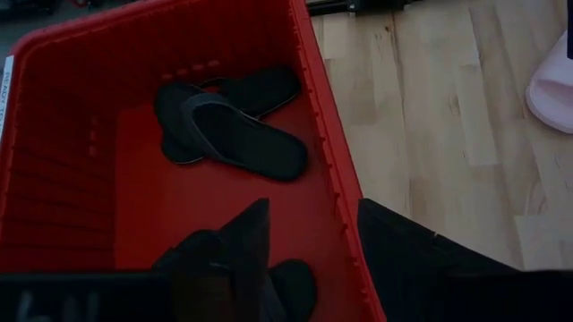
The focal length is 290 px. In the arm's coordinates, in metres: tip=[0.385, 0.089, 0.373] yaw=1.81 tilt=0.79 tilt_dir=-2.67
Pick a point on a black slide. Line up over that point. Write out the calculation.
Black slide: pixel (237, 139)
Where the gripper would land: (353, 271)
Offset right in the image ≈ -0.170 m
Offset up in the image ≈ 0.208 m
Image right, in the arm's axes = (cos(yaw), sin(yaw)) = (cos(1.81), sin(1.81)) = (-0.237, 0.972)
Image up, in the arm's axes = (-sin(yaw), cos(yaw)) = (-0.972, -0.237)
Move = offset right × image right + offset up × image up = -0.170 × (-0.237, 0.972) + 0.208 × (-0.972, -0.237) = (-0.162, -0.215) m
New position = tip + move = (0.385, 0.089) + (-0.162, -0.215) = (0.223, -0.126) m
Length of the move = √((-0.162)² + (-0.215)²) = 0.269 m
Lined up before the move (within 0.02 m)? 0.269 ≥ 0.02, so no
